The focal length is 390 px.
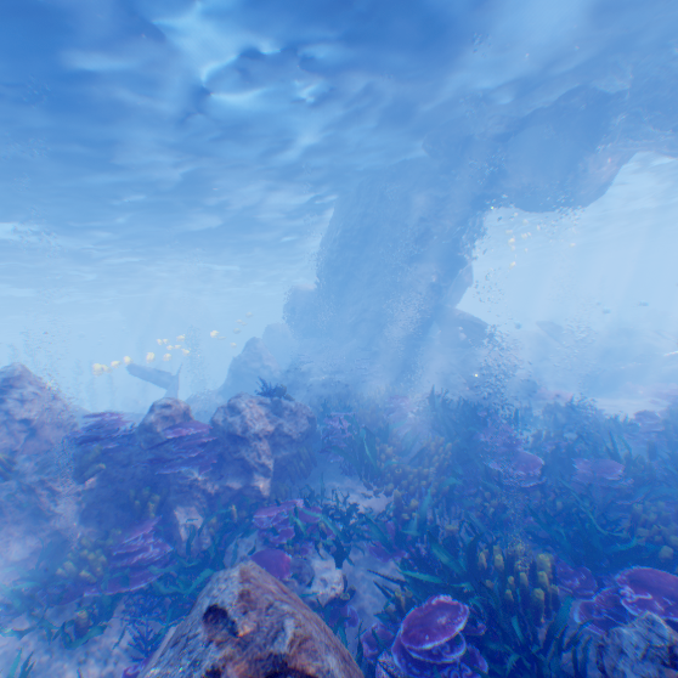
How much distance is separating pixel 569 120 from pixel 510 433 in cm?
1211

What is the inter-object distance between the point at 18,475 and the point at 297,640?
7.16 m

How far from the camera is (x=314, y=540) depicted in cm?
741

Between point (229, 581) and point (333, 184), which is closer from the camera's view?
point (229, 581)

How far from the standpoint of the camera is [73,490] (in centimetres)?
759

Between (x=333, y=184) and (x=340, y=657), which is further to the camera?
(x=333, y=184)

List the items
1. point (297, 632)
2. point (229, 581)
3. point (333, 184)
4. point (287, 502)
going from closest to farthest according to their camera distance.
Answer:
1. point (297, 632)
2. point (229, 581)
3. point (287, 502)
4. point (333, 184)

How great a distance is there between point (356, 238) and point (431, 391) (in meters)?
12.7

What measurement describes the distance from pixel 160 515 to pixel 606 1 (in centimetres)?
1727

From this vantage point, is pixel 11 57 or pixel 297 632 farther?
pixel 11 57

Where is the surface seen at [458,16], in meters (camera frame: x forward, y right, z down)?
(10.50, 3.27, -8.82)

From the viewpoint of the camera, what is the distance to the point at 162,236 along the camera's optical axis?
85.3 ft

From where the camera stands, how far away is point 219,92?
12.5m

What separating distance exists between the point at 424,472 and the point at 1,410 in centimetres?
949

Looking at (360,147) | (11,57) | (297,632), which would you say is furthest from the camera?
(360,147)

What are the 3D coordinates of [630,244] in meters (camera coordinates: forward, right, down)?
(54.41, 41.12, -13.36)

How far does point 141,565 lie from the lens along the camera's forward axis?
7006mm

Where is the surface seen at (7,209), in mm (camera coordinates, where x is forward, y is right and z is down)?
(19136, -16218, -6359)

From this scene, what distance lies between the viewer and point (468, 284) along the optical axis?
23.3 m

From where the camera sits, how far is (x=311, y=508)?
7.84m

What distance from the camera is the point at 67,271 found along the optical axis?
32.0 meters

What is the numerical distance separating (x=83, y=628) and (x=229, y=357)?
51.3 metres

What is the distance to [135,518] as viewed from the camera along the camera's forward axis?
7593 mm
